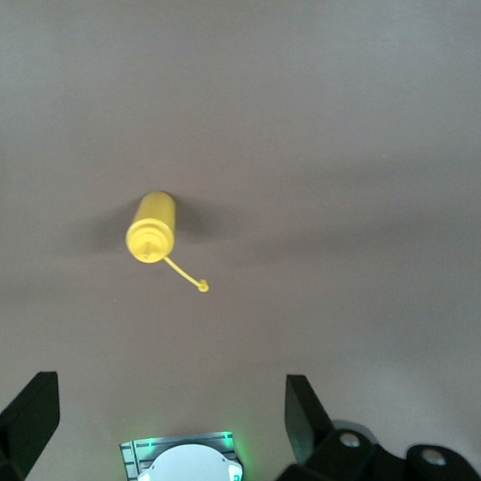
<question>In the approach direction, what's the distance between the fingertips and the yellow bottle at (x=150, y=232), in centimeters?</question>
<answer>The yellow bottle at (x=150, y=232) is 22.3cm ahead.</answer>
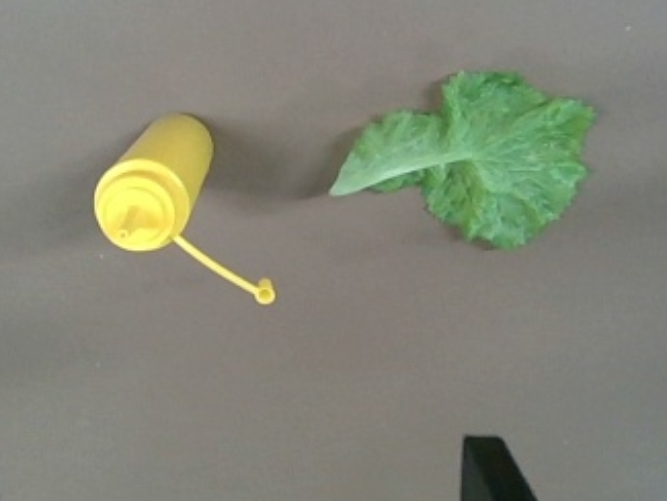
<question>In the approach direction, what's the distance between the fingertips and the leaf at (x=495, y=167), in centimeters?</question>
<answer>The leaf at (x=495, y=167) is 35.0cm ahead.</answer>
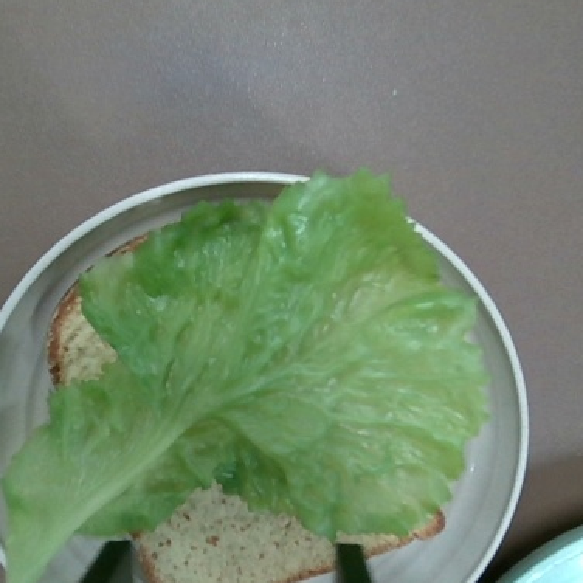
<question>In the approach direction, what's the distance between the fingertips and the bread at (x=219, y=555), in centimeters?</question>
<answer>The bread at (x=219, y=555) is 6.0cm ahead.</answer>
